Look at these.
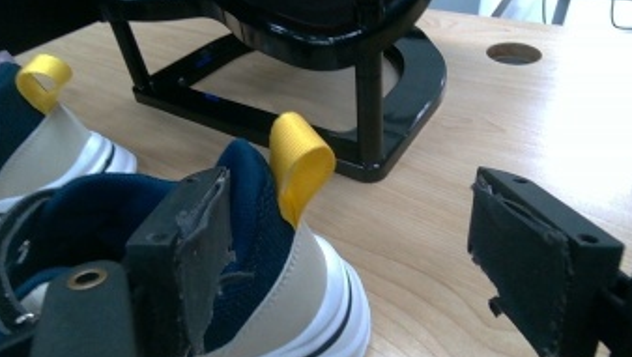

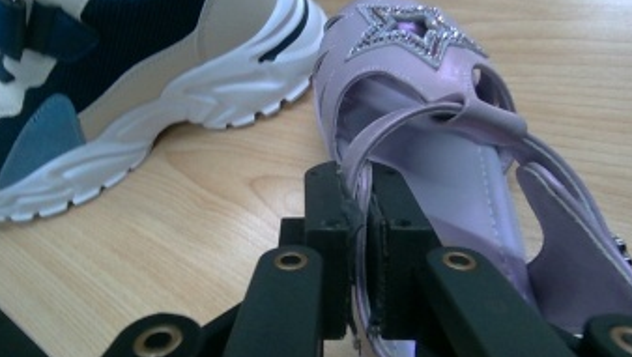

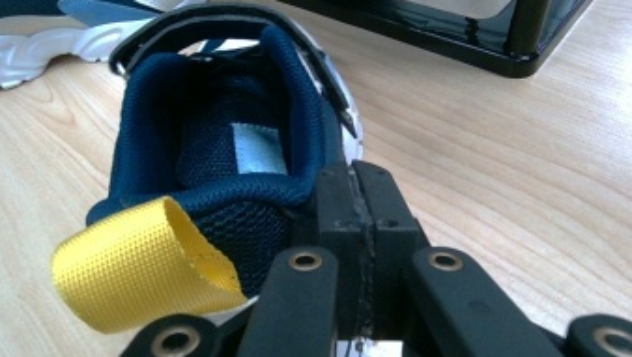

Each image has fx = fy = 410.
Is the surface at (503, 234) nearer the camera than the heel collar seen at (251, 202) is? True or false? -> False.
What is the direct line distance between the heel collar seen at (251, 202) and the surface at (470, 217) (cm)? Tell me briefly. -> Roughly 12.5 cm in a straight line.
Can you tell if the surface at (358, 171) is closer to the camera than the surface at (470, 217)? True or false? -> True.
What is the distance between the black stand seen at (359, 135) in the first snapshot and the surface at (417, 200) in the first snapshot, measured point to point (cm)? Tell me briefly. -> 5.6 cm or so.
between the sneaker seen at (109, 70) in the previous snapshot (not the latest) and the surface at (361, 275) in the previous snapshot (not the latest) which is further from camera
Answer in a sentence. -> The sneaker seen at (109, 70) in the previous snapshot (not the latest) lies farther out.
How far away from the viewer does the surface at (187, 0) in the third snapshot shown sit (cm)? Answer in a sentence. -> The depth is 30.6 cm.
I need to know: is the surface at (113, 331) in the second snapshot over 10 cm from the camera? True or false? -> True.
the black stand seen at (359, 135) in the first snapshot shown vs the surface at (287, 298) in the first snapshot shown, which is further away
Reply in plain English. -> The black stand seen at (359, 135) in the first snapshot shown.
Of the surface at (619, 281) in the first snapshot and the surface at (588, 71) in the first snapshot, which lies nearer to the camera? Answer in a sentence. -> The surface at (619, 281) in the first snapshot is the nearer one.
